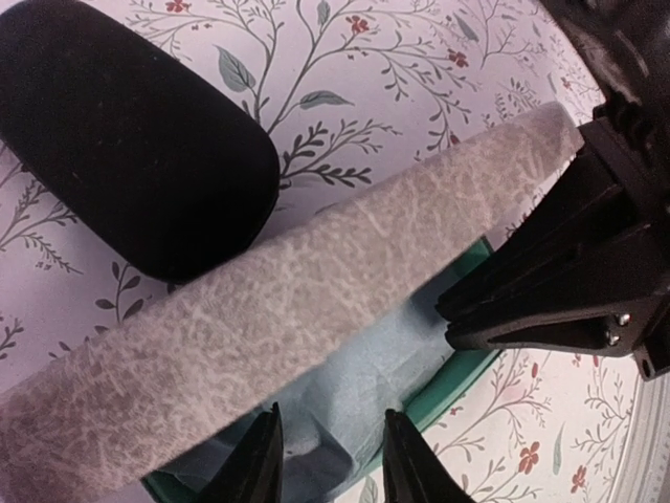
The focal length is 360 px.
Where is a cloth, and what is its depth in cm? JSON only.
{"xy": [161, 381], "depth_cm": 3.5}
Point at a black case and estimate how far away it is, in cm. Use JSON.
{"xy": [159, 162], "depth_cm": 9.1}
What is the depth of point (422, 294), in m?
0.144
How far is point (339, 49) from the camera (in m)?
0.175
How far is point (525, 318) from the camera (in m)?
0.099
